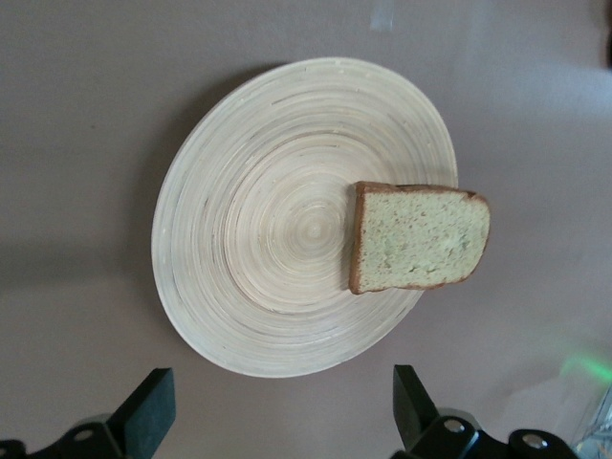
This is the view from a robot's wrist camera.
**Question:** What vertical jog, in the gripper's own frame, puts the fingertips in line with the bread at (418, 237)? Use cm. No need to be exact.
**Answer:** Go 4 cm up.

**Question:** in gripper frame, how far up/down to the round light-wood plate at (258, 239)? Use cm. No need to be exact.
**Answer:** Move 4 cm up.

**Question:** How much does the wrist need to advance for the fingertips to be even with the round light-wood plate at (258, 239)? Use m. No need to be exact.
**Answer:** Roughly 0.18 m.

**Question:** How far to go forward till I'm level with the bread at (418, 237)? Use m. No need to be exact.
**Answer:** Still 0.21 m.

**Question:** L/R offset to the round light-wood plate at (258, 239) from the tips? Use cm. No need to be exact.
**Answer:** Close to 4 cm left.

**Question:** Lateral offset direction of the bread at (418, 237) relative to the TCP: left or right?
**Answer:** Right for the bread at (418, 237).

